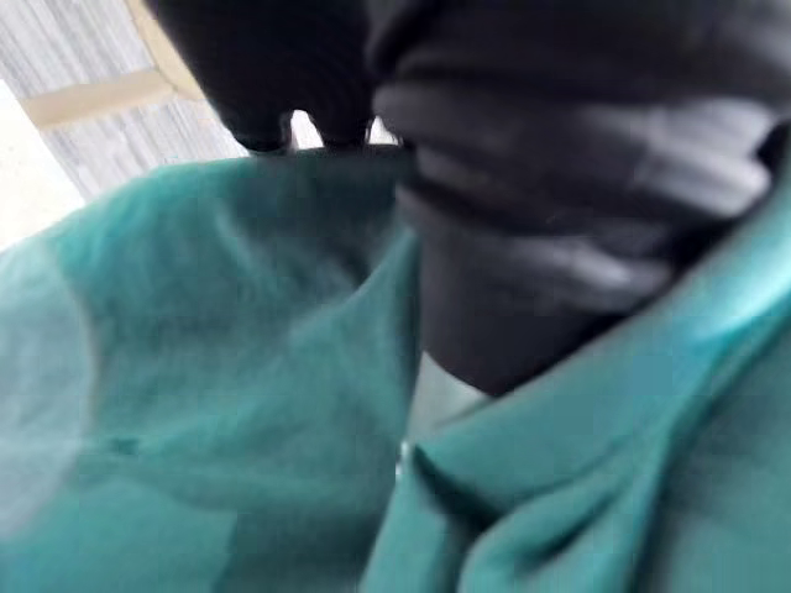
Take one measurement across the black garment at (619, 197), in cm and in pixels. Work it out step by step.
Physical size: about 4.6 cm
Opposite edges: (401, 197), (759, 197)
Apparent size = 759 - 401 = 358 px
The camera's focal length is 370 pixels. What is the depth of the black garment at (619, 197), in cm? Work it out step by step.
Depth = focal length * physical size / apparent size = 370 * 4.6 / 358 = 4.8 cm
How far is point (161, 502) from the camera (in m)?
0.08
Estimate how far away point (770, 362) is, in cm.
6.6
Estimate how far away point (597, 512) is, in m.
0.06
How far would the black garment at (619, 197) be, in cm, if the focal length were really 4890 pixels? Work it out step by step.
Depth = focal length * physical size / apparent size = 4890 * 4.6 / 358 = 62.8 cm
